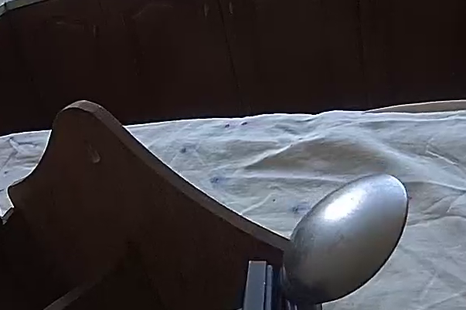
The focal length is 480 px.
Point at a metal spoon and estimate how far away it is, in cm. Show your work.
Position in the image: (345, 237)
Edge pixels: (287, 297), (401, 183)
Apparent size = √((401 - 287)² + (297 - 183)²) = 161 px
Actual size ≈ 3.7 cm
Depth = focal length · actual size / apparent size = 480 · 3.7 / 161 = 11.0 cm
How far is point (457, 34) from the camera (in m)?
1.089
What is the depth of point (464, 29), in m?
1.077
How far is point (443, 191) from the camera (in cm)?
33.6
